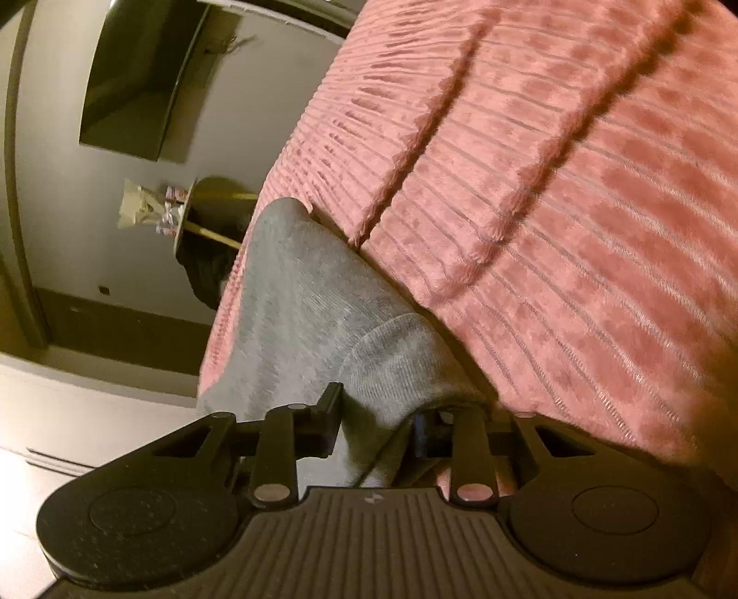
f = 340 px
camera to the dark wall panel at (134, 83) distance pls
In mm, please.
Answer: The camera sees the dark wall panel at (134, 83) at a depth of 1120 mm.
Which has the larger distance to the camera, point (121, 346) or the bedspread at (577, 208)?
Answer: Seen from the camera, of point (121, 346) and the bedspread at (577, 208) the further one is point (121, 346).
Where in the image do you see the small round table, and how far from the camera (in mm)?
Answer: (185, 217), 1551 mm
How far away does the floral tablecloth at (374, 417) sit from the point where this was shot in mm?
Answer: No floral tablecloth in view, so I can't say.
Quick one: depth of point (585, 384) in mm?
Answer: The camera is separated from point (585, 384) by 83 mm.
